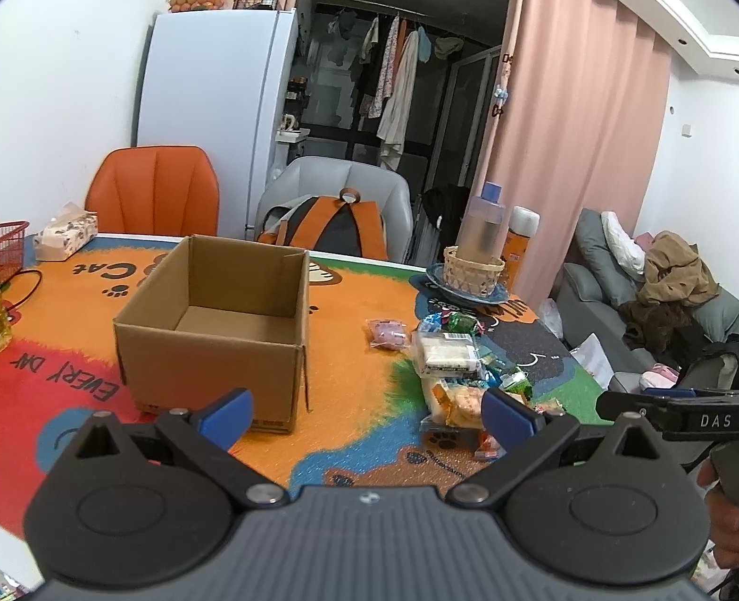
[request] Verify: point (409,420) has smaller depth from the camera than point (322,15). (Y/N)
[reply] Y
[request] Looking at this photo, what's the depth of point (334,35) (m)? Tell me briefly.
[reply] Its depth is about 2.225 m.
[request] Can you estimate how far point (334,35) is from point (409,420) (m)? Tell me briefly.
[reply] Roughly 2.956 m in a straight line.
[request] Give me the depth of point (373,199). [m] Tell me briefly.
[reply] Depth: 1.042 m.
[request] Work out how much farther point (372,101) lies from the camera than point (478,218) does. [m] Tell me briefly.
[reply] Approximately 1.803 m.
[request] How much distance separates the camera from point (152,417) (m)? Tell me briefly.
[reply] The depth is 0.266 m.
